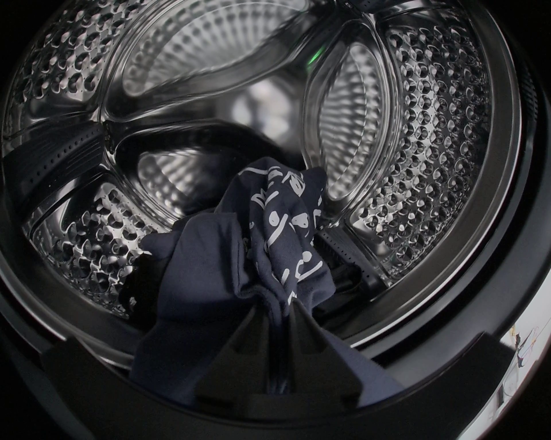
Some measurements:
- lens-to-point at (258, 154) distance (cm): 19.1
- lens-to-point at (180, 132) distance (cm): 15.5
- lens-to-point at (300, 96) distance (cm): 14.4
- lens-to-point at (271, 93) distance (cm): 13.9
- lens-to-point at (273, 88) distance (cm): 13.5
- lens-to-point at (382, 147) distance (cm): 21.5
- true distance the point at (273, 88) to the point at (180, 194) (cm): 21.0
